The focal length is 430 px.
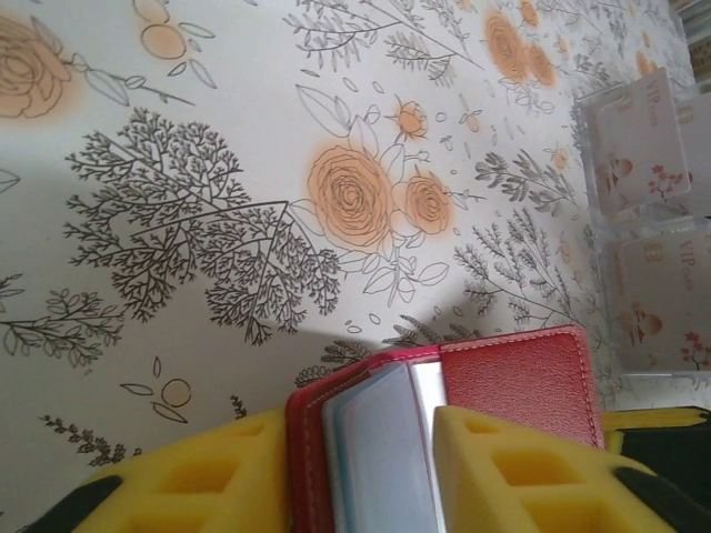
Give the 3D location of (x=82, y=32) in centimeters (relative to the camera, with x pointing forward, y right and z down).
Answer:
(11.5, -7.4, -6.3)

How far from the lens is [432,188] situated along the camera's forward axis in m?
0.19

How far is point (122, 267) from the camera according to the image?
0.11 meters

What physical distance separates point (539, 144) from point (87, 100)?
241 mm

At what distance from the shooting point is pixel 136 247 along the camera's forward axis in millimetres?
113

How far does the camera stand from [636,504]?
0.05 metres

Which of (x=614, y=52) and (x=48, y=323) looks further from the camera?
(x=614, y=52)

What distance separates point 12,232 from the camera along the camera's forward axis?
98 mm

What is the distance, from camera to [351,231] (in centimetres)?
16.0

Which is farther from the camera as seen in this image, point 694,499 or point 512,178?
point 512,178

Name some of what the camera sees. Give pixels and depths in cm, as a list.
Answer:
- pale blue-grey inner leaf (383, 468): 10.0 cm
- card holder (511, 378): 14.4 cm

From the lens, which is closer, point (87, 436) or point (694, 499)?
point (87, 436)

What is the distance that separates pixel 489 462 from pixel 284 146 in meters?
0.12

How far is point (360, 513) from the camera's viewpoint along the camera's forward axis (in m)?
0.09

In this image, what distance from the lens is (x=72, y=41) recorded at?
113 mm

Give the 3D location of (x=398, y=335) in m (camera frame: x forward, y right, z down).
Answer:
(0.165, 0.015, 0.026)

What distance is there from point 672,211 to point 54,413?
35.1 cm

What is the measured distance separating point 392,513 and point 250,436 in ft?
0.15
